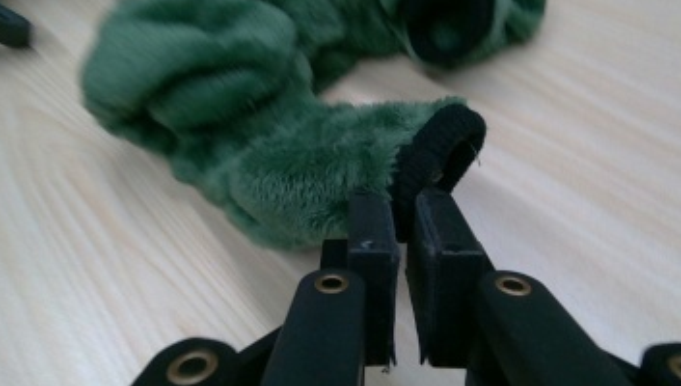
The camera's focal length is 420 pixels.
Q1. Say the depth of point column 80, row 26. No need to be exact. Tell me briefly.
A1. Maybe 253 mm.

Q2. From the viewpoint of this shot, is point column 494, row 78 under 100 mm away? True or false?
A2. false

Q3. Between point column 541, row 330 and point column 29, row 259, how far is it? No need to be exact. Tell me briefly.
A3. Approximately 192 mm.

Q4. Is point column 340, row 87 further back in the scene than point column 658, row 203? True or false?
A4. true

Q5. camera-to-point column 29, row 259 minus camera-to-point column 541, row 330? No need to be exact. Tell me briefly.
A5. 115 mm more distance.

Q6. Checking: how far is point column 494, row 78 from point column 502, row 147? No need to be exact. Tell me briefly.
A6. ~42 mm

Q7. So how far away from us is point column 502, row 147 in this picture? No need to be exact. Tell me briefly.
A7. Looks like 179 mm.

